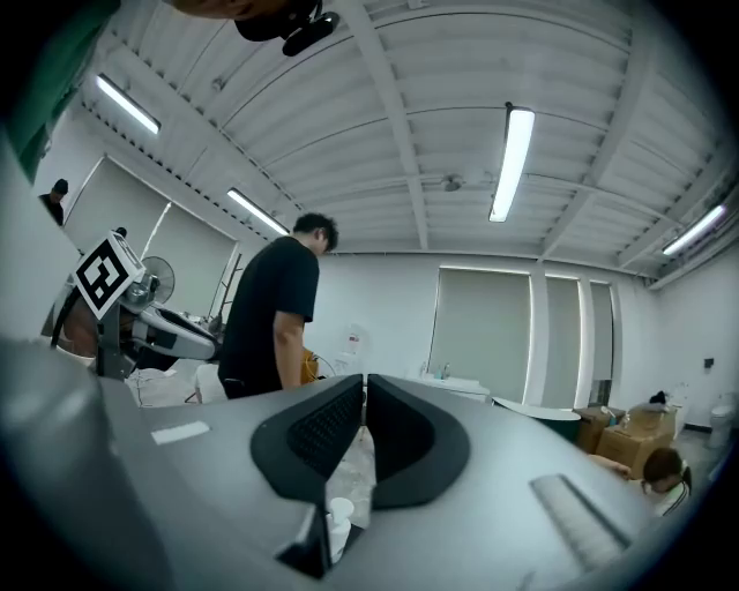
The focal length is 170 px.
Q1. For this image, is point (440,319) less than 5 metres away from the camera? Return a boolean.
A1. True

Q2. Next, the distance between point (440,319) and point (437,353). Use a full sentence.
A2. Point (440,319) and point (437,353) are 0.52 metres apart.

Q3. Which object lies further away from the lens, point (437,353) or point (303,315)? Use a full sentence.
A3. Between point (437,353) and point (303,315), the object deeper in the scene is point (437,353).

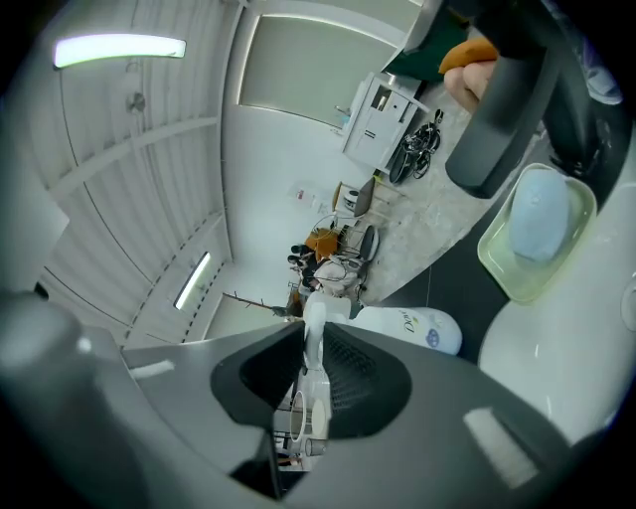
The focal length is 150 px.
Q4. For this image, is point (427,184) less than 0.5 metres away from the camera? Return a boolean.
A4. False

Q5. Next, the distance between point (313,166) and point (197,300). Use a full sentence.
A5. Point (313,166) and point (197,300) are 3.90 metres apart.

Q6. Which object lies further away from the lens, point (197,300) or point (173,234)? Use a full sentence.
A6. Between point (197,300) and point (173,234), the object deeper in the scene is point (197,300).

